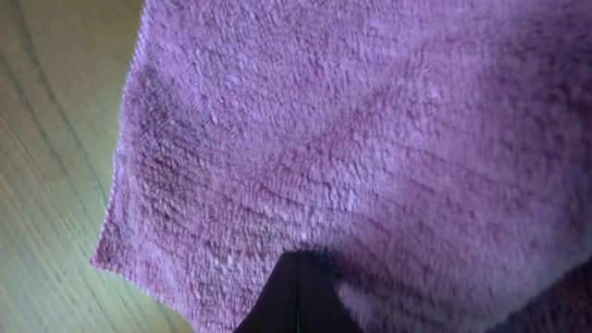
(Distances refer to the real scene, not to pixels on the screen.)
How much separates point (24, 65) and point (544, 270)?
0.641 feet

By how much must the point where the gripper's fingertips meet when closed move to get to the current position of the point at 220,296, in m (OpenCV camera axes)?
(-0.025, 0.011, 0.010)

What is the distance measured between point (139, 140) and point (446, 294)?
4.45 inches

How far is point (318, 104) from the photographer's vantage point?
3.73 inches

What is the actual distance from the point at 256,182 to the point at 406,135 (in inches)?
1.93

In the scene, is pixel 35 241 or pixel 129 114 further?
pixel 35 241

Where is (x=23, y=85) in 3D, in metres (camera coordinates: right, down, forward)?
(-0.112, -0.033, 0.123)

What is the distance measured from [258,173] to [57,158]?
90 mm

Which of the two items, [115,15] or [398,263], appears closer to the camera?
[398,263]

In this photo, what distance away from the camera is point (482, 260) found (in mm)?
83

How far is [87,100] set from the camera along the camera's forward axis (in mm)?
117

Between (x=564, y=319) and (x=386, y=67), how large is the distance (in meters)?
0.09

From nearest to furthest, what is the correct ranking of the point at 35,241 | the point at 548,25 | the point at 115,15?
the point at 548,25 → the point at 115,15 → the point at 35,241

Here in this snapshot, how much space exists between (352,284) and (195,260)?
5.5 centimetres

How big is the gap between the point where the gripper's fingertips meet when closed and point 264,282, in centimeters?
1.1

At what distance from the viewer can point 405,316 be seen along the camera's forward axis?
3.54 inches

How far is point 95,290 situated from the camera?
0.13m

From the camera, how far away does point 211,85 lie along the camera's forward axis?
4.00 inches

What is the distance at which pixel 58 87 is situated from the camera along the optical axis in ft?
0.39

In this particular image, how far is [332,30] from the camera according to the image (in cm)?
9.0

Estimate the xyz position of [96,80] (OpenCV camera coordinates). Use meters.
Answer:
(-0.076, -0.033, 0.115)

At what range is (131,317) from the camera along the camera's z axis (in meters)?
0.12

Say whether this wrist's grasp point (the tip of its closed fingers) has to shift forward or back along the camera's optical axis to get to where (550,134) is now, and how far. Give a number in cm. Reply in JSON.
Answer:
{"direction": "back", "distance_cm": 1.7}

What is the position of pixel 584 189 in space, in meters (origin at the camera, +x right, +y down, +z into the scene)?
(0.075, 0.006, 0.077)

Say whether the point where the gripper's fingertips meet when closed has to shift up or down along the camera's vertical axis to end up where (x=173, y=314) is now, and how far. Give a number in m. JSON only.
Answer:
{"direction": "down", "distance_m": 0.024}

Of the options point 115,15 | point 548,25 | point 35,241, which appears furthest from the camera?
point 35,241
